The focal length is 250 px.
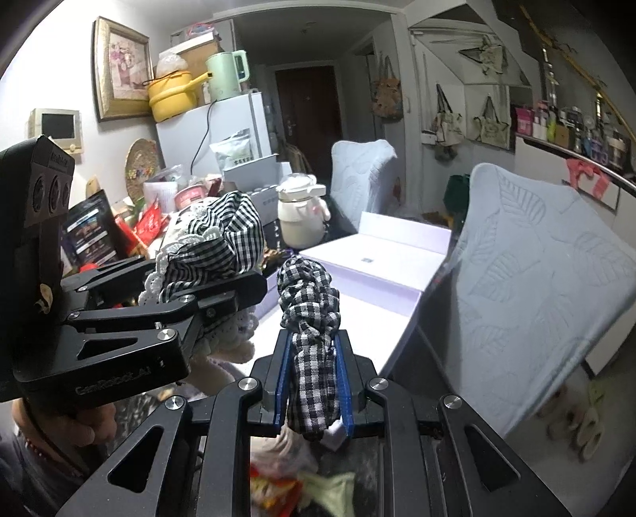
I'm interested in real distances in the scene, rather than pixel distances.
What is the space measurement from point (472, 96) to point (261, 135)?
195.9 cm

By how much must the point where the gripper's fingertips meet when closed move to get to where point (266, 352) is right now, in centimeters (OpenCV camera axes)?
(-6.7, 7.9, 20.3)

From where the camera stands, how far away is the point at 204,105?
0.813 m

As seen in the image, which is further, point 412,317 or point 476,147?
point 476,147

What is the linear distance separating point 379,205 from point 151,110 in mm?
1162

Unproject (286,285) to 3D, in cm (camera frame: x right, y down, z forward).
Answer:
(-1.5, 0.8, 13.2)

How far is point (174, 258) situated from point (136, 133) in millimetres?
1146

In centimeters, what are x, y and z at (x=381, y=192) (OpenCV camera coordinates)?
(16.1, -18.6, 54.1)

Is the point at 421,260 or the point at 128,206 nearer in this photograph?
the point at 421,260

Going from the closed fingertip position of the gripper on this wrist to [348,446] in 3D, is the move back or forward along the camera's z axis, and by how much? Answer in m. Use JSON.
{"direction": "forward", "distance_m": 0.084}

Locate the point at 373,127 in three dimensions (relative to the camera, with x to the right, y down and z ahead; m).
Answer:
(0.777, -1.850, 2.687)

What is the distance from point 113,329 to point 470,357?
0.562m

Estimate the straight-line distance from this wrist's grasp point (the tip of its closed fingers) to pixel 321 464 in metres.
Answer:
0.181

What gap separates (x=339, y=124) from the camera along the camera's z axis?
3.345m

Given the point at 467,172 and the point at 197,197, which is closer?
the point at 197,197

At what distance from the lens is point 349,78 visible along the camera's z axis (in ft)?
8.733

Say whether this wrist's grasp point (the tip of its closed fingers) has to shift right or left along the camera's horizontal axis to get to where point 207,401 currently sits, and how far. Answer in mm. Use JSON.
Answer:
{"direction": "left", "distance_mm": 37}

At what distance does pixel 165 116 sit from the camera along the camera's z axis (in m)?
0.779

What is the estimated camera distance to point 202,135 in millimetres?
885

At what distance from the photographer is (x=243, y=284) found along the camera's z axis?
12.4cm

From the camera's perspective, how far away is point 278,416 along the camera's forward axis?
0.067 meters

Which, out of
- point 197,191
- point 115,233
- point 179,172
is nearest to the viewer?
point 115,233

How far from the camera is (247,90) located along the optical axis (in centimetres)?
88.0

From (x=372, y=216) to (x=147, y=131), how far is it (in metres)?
1.139

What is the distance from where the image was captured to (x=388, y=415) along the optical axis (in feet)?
0.206

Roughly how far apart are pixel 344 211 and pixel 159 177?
23.62 inches

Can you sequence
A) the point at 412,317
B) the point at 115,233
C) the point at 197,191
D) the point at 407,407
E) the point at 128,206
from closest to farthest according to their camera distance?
the point at 407,407 < the point at 412,317 < the point at 115,233 < the point at 197,191 < the point at 128,206
